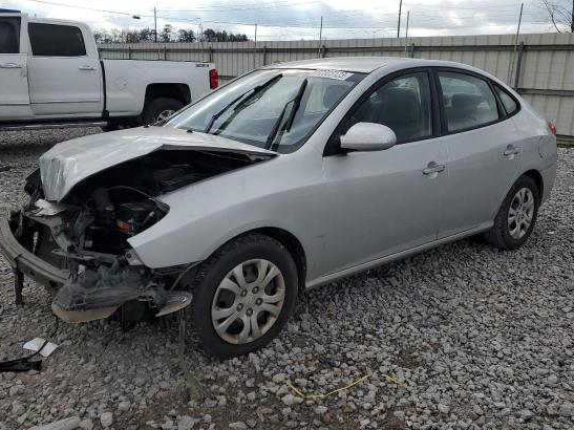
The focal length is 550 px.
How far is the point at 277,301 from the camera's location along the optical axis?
3.20 m

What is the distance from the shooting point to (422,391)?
2.97 meters

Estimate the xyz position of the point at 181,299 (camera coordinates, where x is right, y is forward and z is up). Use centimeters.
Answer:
(-54, 278, -43)

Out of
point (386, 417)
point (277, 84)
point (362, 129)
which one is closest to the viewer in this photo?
point (386, 417)

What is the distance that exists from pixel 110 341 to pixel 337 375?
138cm

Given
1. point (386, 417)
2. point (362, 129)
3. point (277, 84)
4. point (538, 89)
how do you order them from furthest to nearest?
1. point (538, 89)
2. point (277, 84)
3. point (362, 129)
4. point (386, 417)

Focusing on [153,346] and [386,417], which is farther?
[153,346]

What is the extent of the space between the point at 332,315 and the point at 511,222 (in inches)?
84.3

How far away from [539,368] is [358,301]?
1.25 metres

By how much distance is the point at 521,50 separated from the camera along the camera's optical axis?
11604 mm

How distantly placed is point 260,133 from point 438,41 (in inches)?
415

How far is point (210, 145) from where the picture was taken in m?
3.04

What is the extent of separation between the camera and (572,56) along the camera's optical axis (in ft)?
36.1

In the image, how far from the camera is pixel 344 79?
12.2 feet

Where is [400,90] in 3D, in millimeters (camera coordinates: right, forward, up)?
(810, 3880, 889)

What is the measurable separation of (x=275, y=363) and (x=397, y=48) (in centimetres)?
1167

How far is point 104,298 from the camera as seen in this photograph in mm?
2673

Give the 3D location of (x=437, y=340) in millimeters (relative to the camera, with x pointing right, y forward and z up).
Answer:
(957, 3497, -799)

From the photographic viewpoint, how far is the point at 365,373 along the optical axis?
10.2 ft

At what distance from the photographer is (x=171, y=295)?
2.80 meters

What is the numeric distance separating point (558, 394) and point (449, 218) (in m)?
1.56

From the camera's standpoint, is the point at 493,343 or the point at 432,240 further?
the point at 432,240

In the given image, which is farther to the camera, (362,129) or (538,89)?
(538,89)
